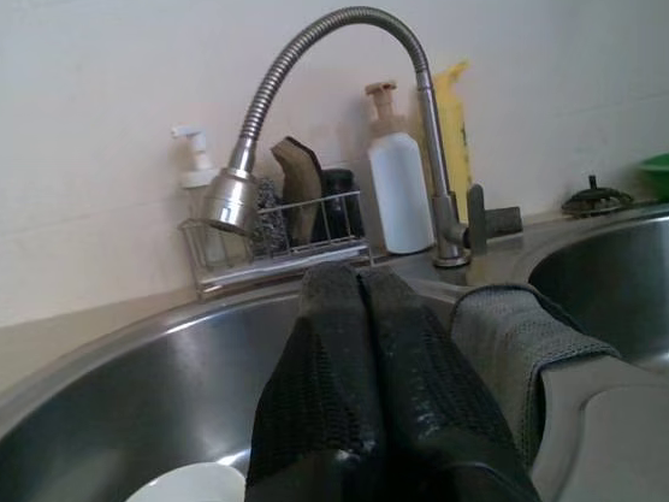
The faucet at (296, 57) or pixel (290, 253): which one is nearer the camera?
the faucet at (296, 57)
